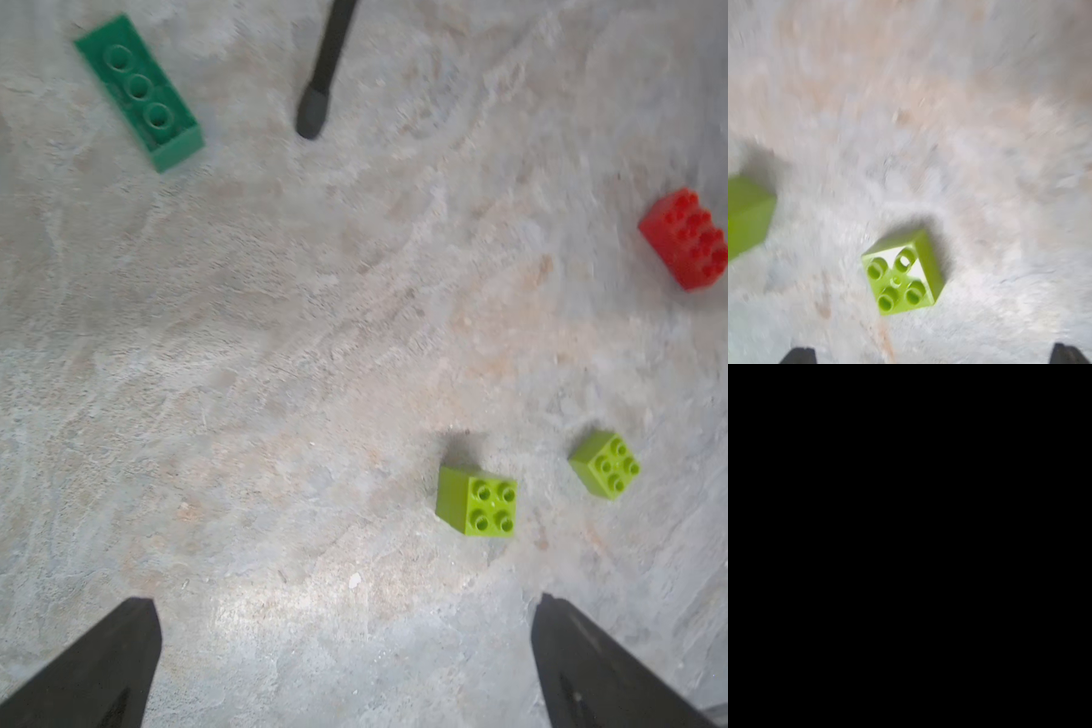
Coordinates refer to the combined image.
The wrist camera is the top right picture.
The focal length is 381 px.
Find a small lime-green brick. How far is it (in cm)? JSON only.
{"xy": [903, 273], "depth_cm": 19.2}
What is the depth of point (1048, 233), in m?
0.186
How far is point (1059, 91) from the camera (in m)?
0.175
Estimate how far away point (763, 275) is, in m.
0.247
